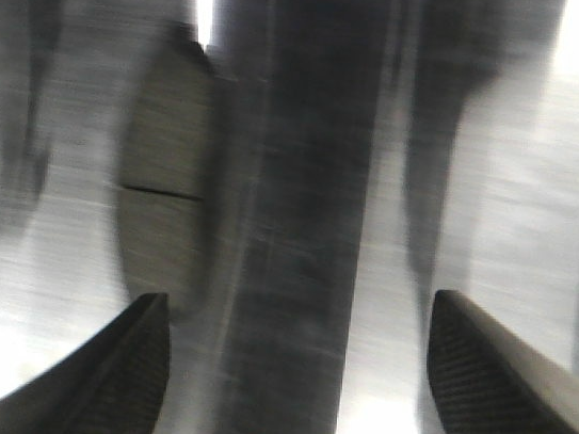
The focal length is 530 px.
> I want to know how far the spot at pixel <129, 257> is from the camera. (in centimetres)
About 22.3 centimetres
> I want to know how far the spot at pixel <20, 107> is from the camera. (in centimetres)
About 22.6 centimetres
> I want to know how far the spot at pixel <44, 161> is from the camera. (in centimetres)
About 22.6 centimetres
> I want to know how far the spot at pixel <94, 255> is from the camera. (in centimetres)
About 22.8 centimetres
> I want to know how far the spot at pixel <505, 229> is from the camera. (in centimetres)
About 20.2 centimetres
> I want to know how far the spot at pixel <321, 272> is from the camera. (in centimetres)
About 21.1 centimetres
